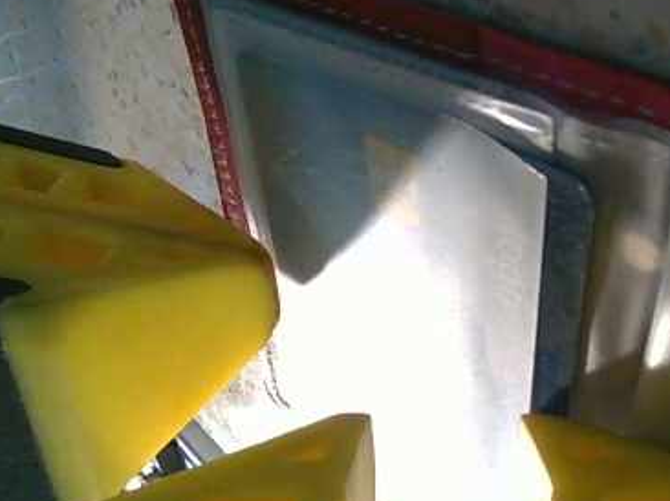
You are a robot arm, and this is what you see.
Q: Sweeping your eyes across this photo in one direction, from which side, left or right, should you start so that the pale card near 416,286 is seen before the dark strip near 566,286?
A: Left
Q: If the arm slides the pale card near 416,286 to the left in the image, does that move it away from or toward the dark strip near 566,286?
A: Away from
